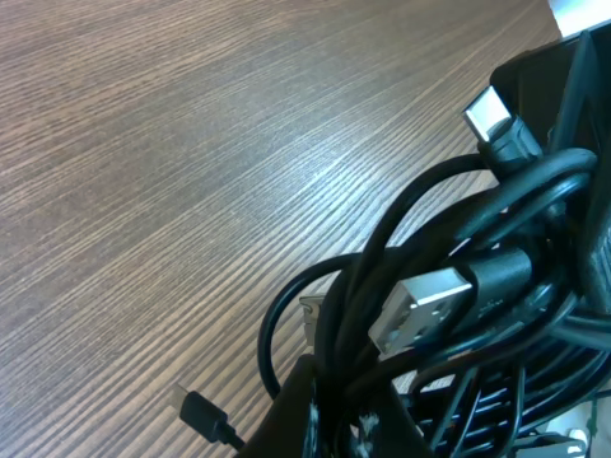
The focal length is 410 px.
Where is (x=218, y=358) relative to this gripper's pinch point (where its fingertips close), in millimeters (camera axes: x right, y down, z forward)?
(-63, 49, 175)

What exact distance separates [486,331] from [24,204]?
26.1 centimetres

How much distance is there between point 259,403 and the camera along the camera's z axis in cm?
27.4

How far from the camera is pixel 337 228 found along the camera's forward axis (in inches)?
13.17

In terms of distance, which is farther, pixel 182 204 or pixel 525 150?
pixel 182 204

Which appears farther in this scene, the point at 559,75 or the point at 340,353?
the point at 559,75

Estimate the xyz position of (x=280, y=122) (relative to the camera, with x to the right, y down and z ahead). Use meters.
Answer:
(-0.019, -0.086, 0.336)

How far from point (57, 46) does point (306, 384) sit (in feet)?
0.967

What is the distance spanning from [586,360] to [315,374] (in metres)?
0.079

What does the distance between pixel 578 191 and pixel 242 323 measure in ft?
0.782

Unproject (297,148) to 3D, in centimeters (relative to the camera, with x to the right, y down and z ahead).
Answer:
(-0.6, -6.5, 33.6)

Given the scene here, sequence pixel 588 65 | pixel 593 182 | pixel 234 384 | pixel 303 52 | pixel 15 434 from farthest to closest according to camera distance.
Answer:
pixel 303 52
pixel 234 384
pixel 15 434
pixel 588 65
pixel 593 182

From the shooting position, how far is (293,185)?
0.327 m

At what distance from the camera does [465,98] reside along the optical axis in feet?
1.478

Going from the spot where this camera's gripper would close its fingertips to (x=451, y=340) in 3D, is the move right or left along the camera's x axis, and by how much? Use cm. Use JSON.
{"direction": "right", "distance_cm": 2.1}

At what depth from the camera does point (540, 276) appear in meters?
0.076

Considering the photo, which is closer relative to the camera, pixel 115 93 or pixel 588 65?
pixel 588 65

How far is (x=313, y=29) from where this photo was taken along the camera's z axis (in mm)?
376

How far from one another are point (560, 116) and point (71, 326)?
0.839 feet

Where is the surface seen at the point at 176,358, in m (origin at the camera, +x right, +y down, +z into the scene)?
(-0.079, 0.079, 0.260)

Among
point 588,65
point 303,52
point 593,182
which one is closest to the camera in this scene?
point 593,182

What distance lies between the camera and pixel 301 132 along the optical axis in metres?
0.342

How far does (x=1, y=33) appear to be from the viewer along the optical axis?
0.265 metres

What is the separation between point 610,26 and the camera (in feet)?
0.344

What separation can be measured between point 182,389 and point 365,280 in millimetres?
198

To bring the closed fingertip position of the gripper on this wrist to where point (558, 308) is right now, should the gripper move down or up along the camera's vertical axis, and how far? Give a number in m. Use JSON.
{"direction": "up", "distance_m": 0.018}

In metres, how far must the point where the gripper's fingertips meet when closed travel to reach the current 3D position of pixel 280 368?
0.202
